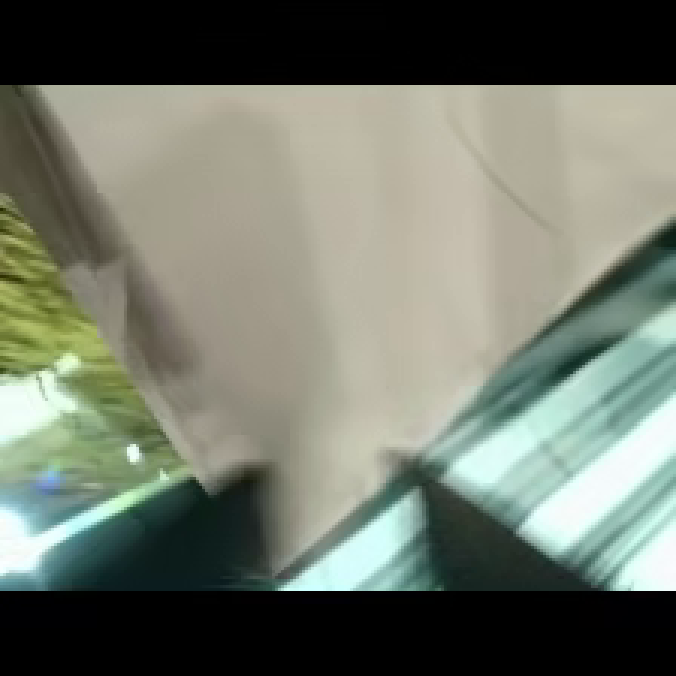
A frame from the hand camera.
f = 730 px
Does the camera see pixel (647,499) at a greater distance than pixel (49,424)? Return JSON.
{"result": true}

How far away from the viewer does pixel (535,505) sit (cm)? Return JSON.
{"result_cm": 36.6}

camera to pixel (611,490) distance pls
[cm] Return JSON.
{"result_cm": 40.6}

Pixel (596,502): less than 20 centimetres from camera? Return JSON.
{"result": false}

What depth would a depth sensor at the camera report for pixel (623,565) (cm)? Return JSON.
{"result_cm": 43.3}

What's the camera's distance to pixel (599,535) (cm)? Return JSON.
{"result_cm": 41.1}

